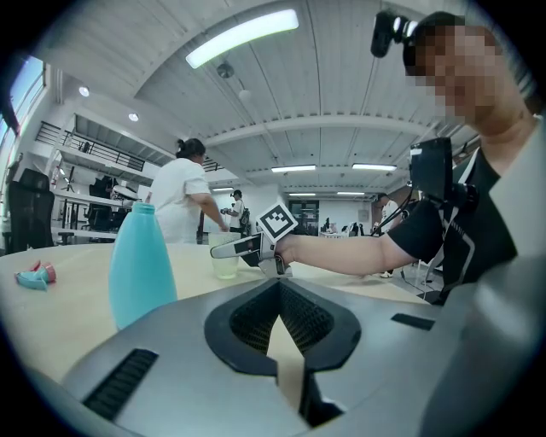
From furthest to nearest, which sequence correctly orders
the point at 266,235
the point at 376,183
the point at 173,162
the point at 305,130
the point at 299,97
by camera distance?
the point at 376,183 > the point at 305,130 > the point at 299,97 > the point at 173,162 > the point at 266,235

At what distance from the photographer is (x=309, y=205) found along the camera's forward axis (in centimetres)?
500.6

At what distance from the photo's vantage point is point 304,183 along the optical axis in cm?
500.0

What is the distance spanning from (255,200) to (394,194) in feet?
18.746

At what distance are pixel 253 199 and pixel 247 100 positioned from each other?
370.8 centimetres

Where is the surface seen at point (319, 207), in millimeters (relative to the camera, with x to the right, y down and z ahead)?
(1789, -358, 5053)

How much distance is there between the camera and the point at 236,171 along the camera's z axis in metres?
4.041

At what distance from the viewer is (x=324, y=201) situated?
500.7cm

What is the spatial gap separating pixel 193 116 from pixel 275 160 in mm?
2403

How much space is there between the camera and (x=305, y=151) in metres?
3.112

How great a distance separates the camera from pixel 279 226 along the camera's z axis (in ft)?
0.834

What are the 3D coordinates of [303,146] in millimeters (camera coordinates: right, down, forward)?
(686, -1730, 2896)

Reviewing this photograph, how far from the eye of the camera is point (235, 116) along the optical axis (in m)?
2.032

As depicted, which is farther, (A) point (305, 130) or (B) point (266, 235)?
(A) point (305, 130)

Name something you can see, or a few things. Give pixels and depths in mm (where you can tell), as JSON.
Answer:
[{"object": "cup", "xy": [226, 261], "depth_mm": 271}, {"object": "container", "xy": [142, 261]}]

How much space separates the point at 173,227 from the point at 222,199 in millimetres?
4844

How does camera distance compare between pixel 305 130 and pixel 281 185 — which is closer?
pixel 305 130

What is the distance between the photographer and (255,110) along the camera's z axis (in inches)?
70.86
